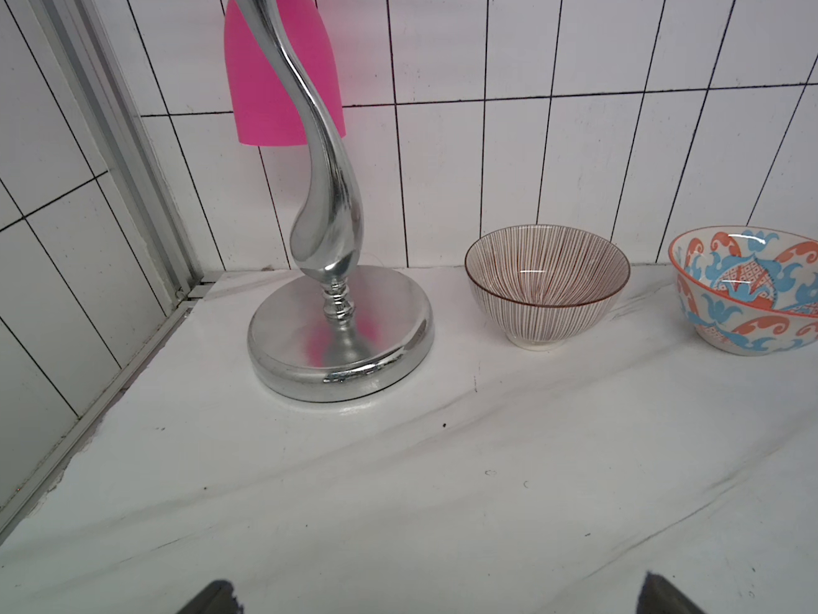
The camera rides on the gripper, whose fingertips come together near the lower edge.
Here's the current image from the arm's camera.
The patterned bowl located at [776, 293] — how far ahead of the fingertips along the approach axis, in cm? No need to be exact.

25 cm more.

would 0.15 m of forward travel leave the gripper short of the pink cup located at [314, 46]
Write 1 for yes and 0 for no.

1

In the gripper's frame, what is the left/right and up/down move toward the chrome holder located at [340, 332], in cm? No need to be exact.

Move 6 cm left and 4 cm down.

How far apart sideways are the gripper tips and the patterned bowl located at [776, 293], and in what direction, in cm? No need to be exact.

Around 27 cm right.

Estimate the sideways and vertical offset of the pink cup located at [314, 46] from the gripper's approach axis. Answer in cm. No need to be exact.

It's 8 cm left and 14 cm up.

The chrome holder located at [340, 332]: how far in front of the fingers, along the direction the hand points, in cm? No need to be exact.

I'd say 22 cm.

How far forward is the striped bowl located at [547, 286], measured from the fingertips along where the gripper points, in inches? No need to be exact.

Around 10 in forward.

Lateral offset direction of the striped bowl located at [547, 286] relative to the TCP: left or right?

Right!

